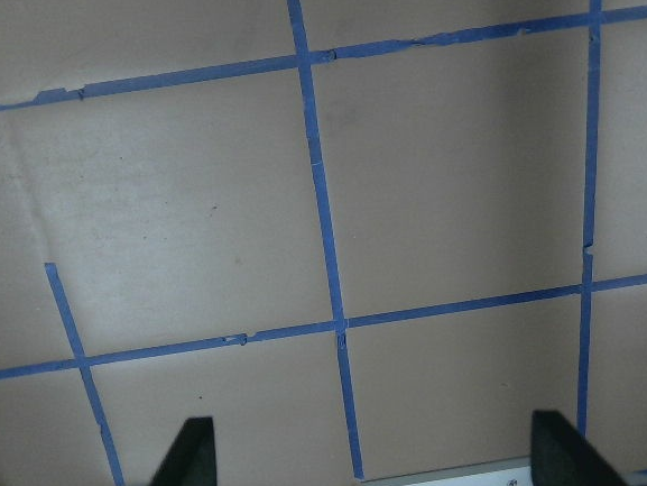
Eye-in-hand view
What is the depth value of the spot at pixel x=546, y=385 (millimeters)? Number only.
528
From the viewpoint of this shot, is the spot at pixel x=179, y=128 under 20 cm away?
no
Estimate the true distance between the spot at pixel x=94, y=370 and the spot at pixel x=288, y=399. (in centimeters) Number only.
18.8
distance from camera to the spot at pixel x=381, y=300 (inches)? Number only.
19.3
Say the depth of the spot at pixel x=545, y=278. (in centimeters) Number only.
48.8
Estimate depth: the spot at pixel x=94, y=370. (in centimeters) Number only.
50.2
